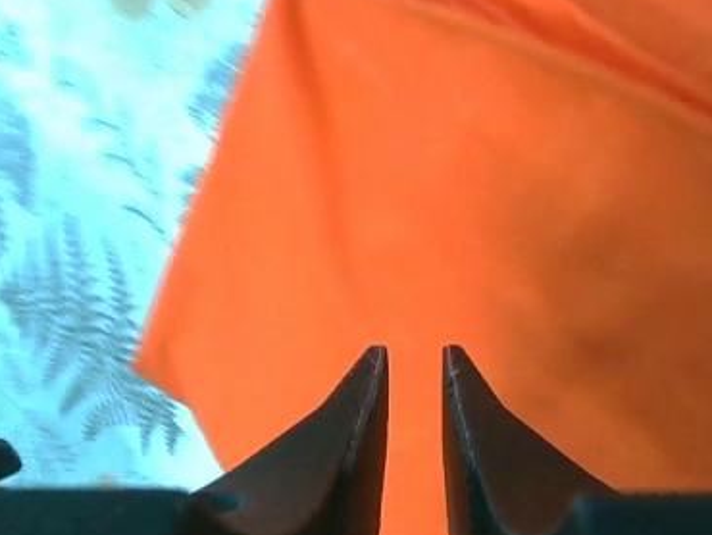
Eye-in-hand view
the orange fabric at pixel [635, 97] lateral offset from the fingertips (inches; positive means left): -2
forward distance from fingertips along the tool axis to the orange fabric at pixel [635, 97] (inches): 2
